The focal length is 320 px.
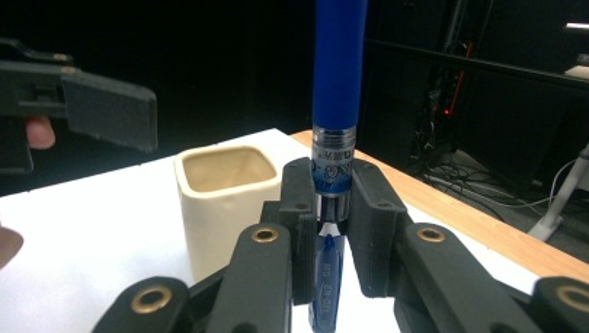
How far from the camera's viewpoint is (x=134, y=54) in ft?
3.273

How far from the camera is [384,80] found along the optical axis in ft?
4.815

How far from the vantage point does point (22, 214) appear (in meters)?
0.351

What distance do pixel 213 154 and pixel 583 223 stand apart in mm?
2050

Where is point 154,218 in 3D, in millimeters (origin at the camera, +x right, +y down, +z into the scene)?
(-161, 61, 364)

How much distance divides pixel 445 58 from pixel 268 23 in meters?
0.709

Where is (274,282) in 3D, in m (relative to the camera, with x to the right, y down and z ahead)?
(-0.003, 0.019, 0.051)

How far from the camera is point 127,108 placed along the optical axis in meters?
0.128

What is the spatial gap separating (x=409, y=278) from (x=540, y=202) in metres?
1.986

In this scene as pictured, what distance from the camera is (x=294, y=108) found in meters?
1.578

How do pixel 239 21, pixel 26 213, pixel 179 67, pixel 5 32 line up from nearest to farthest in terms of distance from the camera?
pixel 26 213 → pixel 5 32 → pixel 179 67 → pixel 239 21

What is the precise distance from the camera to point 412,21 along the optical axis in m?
1.339

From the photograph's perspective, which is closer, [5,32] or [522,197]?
[5,32]

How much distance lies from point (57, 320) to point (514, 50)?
78.93 inches

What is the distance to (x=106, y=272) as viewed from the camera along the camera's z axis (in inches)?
11.47

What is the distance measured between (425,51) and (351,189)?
1169mm

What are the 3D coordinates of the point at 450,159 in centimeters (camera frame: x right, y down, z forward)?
(104.7, -4.9, 212.3)

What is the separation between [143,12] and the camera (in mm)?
975

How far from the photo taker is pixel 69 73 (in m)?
0.127

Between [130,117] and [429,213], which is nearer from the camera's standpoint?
[130,117]

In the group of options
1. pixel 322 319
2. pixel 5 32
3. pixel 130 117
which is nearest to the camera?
pixel 322 319

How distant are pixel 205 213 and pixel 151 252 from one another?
12.9 centimetres

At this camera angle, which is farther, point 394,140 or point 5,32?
point 394,140
